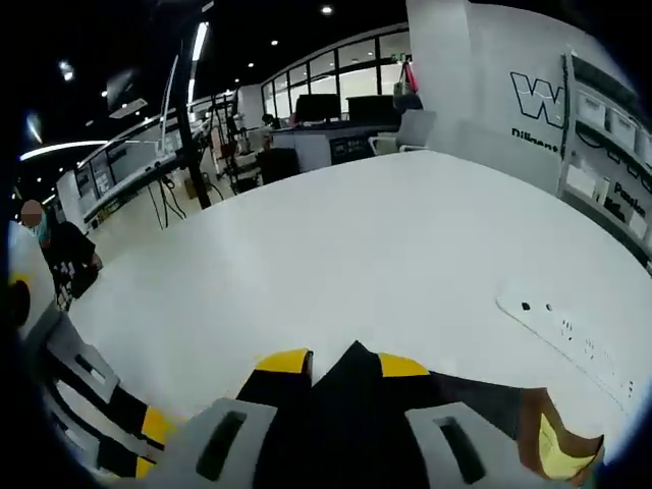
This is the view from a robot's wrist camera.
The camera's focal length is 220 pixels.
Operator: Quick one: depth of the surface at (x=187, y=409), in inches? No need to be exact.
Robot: About 4in
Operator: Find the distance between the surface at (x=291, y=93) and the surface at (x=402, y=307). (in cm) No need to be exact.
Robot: About 573cm
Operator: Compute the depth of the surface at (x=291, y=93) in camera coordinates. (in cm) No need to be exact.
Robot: About 407cm
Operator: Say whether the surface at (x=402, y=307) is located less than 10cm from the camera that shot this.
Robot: No
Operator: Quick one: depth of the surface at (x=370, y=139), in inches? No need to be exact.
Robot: About 72in
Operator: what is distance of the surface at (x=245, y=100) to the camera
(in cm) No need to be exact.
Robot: About 441cm
